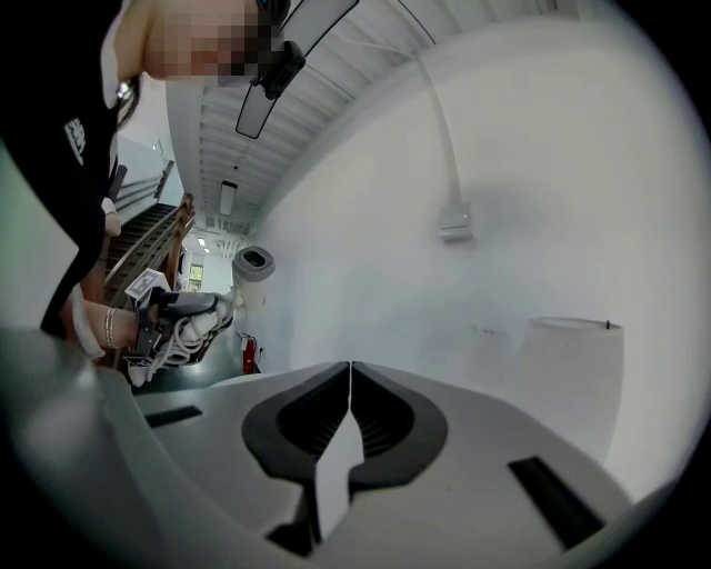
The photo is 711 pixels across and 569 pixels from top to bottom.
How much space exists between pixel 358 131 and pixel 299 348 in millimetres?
1429

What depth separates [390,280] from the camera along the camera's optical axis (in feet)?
1.845

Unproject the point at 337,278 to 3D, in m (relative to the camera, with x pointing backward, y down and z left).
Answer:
(-0.799, -0.008, 0.075)

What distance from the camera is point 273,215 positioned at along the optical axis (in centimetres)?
204.8

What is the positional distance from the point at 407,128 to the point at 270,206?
2.368m

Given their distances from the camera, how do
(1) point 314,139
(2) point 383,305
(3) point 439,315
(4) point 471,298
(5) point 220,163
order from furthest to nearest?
(5) point 220,163 > (1) point 314,139 > (2) point 383,305 > (3) point 439,315 > (4) point 471,298

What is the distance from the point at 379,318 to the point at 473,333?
0.307 meters

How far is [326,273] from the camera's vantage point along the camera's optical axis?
875 millimetres

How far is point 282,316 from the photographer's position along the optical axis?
1313mm

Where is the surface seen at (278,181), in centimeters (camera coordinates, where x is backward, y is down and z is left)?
(-223.1, -150.8, 114.0)

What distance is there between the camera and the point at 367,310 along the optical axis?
626 millimetres

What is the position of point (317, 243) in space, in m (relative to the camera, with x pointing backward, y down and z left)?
(-0.998, -0.221, 0.218)

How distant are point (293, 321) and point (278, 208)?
1515 mm

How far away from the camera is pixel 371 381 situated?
0.084 m

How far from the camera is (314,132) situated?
1.350 metres

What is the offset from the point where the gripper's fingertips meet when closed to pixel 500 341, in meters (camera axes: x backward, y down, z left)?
(-0.188, 0.087, -0.342)

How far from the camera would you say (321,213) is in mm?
1004

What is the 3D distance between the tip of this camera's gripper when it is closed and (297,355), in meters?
1.108

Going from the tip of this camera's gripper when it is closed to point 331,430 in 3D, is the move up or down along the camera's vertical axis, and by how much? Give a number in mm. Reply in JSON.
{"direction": "down", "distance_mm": 40}

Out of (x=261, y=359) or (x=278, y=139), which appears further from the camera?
(x=261, y=359)

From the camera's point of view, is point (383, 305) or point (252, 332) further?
point (252, 332)

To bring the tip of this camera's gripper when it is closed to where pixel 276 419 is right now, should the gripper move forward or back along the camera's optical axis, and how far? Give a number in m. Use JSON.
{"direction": "back", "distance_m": 0.056}

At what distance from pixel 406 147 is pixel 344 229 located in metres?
0.454

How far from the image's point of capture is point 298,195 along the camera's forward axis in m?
1.412

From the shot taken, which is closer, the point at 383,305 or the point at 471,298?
the point at 471,298

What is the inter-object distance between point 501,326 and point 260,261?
0.504 meters

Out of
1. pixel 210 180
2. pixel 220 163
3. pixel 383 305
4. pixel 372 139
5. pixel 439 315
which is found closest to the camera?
pixel 439 315
